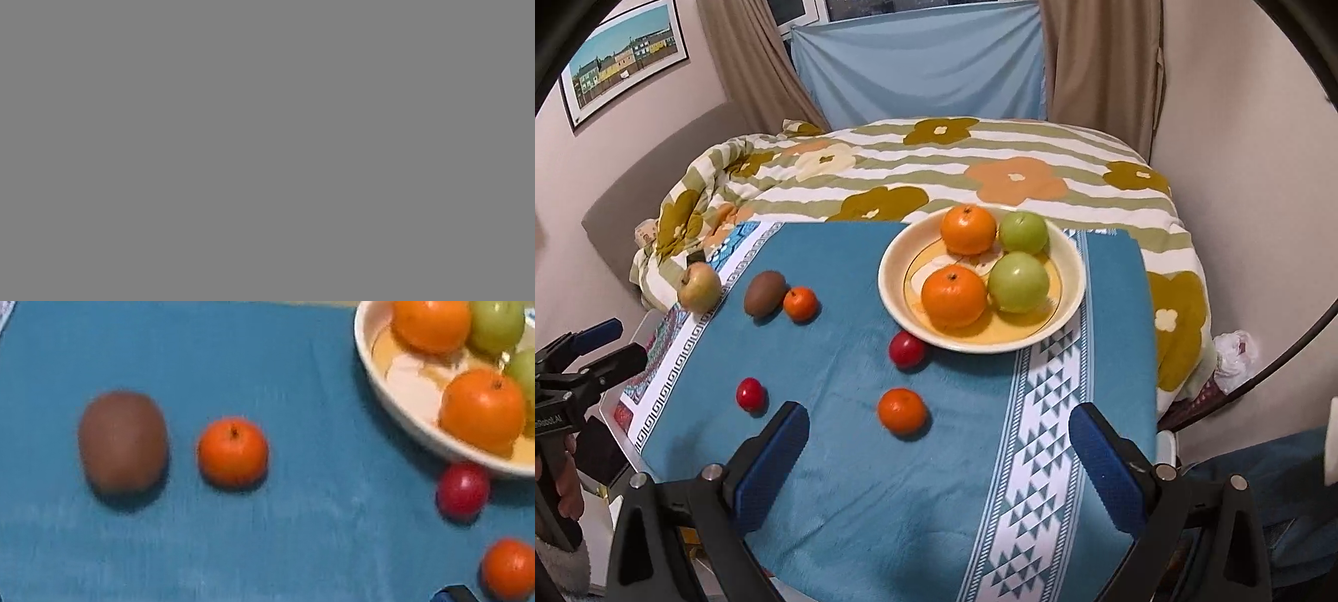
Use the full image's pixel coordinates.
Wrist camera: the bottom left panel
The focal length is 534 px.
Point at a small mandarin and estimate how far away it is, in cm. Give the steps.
Location: (233, 451)
Edge pixels: (233, 417), (233, 491)
Span in the image = 491 − 417 = 74 px
True span ≈ 4.0 cm
Depth = focal length × true span / span in the image = 534 × 4.0 / 74 = 28.9 cm
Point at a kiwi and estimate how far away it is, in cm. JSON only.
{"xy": [124, 444], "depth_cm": 27.1}
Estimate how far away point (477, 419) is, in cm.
29.9
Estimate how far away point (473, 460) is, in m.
0.285
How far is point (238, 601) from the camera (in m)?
0.255
